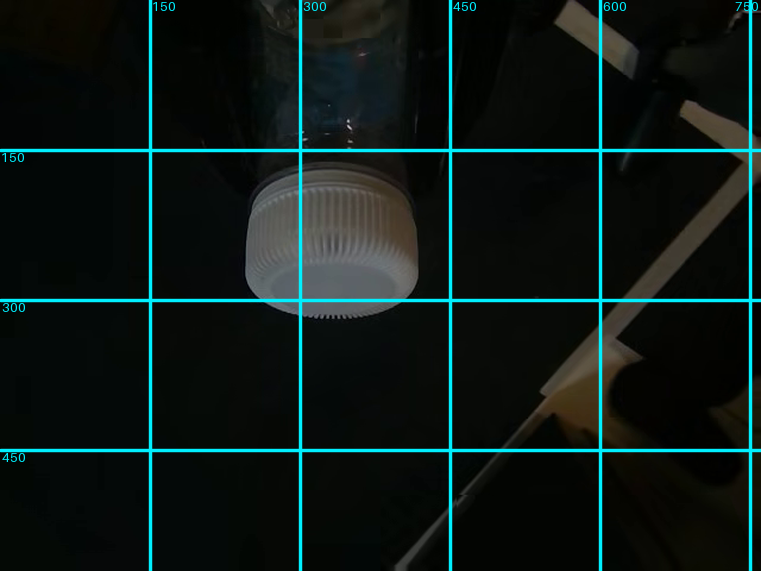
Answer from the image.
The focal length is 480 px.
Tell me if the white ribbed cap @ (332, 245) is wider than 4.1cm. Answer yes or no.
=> No.
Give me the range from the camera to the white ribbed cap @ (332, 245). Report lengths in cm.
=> Around 6.8cm.
